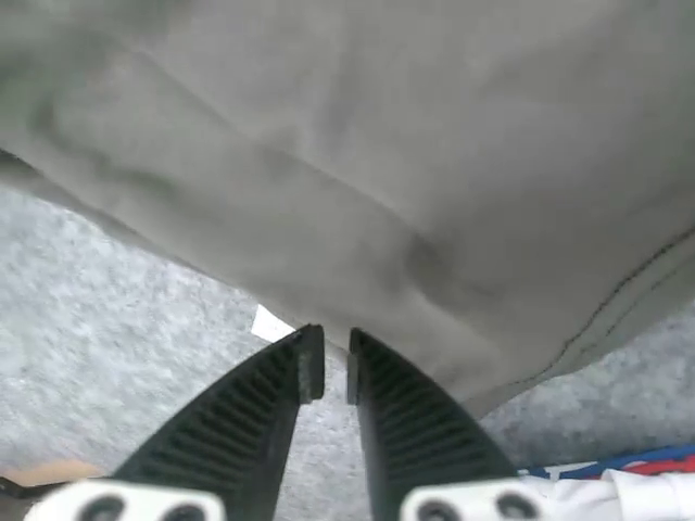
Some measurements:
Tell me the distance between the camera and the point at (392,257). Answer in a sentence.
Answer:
In camera coordinates, the point at (392,257) has a depth of 15.9 centimeters.
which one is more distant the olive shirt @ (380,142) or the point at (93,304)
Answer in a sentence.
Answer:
Between the olive shirt @ (380,142) and the point at (93,304), the one lying at greater depth is the point at (93,304).
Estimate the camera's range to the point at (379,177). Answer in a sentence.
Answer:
The point at (379,177) lies at roughly 14.7 centimeters from the camera.
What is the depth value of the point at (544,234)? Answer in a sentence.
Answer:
Relative to the camera, the point at (544,234) sits at a depth of 15.1 centimeters.
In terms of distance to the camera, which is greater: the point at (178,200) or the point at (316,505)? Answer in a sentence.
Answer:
Out of the point at (178,200) and the point at (316,505), the one further from the camera is the point at (316,505).
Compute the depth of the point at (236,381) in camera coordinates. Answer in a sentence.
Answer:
The camera is separated from the point at (236,381) by 10.5 centimeters.
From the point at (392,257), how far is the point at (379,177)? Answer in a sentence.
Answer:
The straight-line distance between the point at (392,257) and the point at (379,177) is 2.8 centimeters.
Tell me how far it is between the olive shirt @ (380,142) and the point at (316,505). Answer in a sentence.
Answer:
The point at (316,505) lies at a distance from the olive shirt @ (380,142) of about 18.5 centimeters.
